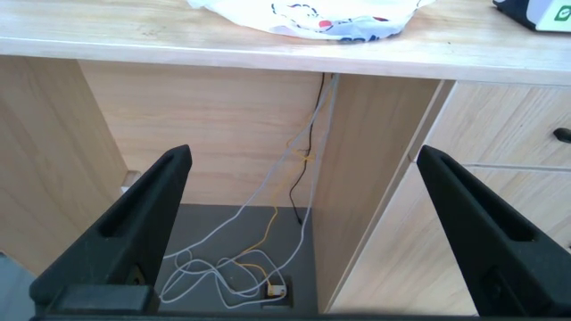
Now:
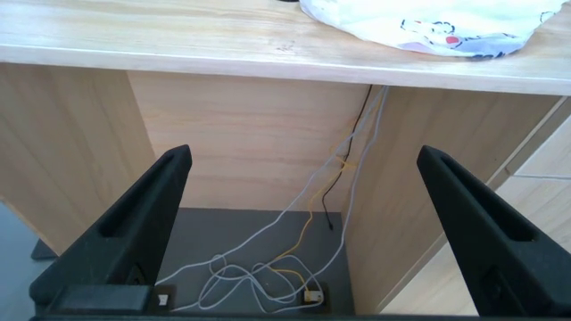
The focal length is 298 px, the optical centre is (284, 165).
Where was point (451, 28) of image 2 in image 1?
[312, 10]
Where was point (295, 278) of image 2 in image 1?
[259, 272]
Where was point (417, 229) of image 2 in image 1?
[355, 220]
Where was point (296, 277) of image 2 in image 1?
[260, 271]
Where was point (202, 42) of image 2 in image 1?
[68, 27]
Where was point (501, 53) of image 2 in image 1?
[374, 37]
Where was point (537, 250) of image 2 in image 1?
on the gripper
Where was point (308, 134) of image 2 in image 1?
[267, 128]
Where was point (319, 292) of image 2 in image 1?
[283, 287]
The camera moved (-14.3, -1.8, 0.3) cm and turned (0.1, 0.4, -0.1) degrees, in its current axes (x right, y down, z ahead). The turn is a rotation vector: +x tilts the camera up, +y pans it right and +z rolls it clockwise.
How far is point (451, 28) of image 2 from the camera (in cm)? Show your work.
Same point in image 1: (312, 10)
Lens distortion: small
Without the rotation = (312, 10) rotated by (-0.1, -0.4, 0.1) degrees = (310, 11)
Parallax in x = 310 - 451 = -141 px
Pixels from centre = 310 - 284 = 26 px
Depth = (focal length * move right - pixels from centre * move ahead) / parallax = (298 * (-14.3) - 26 * 0.3) / (-141) = (-4261.4 - 7.8) / (-141) = -4269.2 / (-141) = 30.3 cm
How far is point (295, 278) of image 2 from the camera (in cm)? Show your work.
Same point in image 1: (259, 272)
Lens distortion: small
Without the rotation = (259, 272) rotated by (-0.1, -0.4, 0.1) degrees = (257, 273)
Parallax in x = 257 - 295 = -38 px
Pixels from centre = 257 - 284 = -27 px
Depth = (focal length * move right - pixels from centre * move ahead) / parallax = (298 * (-14.3) - (-27) * 0.3) / (-38) = (-4261.4 - (-8.1)) / (-38) = -4253.3 / (-38) = 111.9 cm
